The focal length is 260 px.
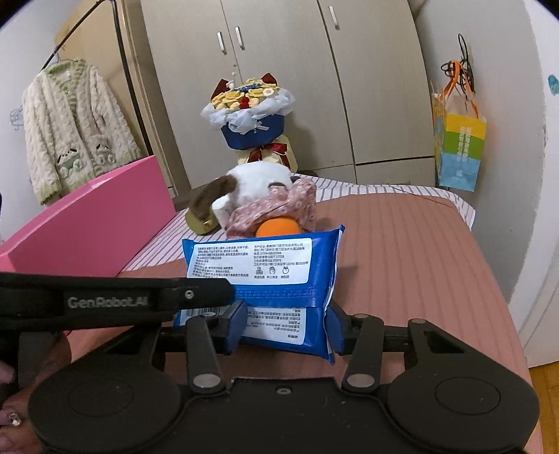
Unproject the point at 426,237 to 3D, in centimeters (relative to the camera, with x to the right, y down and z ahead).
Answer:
(14.2, 0.8, 22.4)

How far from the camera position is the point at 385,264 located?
0.662ft

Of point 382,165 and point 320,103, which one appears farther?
point 382,165

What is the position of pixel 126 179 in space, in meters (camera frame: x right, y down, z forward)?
(-0.214, -0.070, 0.316)

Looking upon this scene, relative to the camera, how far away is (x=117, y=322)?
0.07m

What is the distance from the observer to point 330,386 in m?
0.05

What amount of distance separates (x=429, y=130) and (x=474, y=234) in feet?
1.54

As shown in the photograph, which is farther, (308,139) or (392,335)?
(308,139)

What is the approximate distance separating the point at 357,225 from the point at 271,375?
18.3cm

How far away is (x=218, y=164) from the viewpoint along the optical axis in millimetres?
1061

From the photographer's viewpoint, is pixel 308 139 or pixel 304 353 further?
pixel 308 139

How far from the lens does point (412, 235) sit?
0.763 feet

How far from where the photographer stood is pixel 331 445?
0.112ft

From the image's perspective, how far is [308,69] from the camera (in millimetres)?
833

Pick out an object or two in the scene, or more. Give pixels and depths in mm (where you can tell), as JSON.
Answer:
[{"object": "orange ball", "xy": [278, 226], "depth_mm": 213}, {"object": "cardigan", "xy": [72, 126]}]

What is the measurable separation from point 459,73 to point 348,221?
0.57m

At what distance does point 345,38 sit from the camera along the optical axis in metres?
0.75

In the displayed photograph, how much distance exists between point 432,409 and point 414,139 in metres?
1.06
